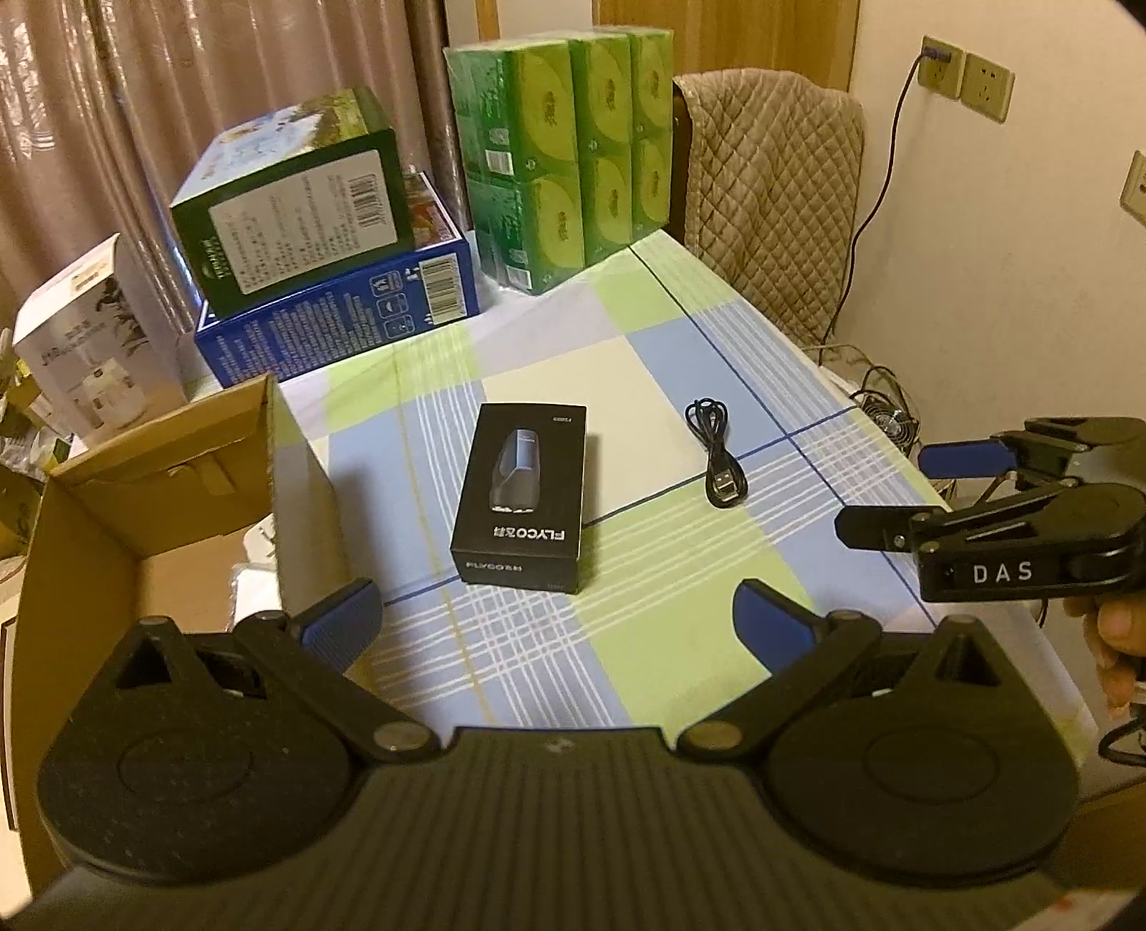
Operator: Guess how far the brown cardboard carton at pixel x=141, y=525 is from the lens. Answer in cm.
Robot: roughly 32.9 cm
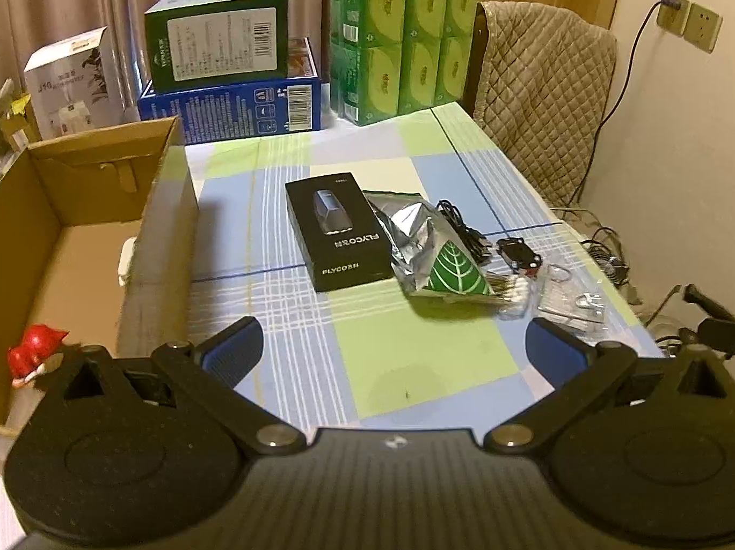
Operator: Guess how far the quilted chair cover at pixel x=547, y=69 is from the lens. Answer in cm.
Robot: roughly 79.7 cm
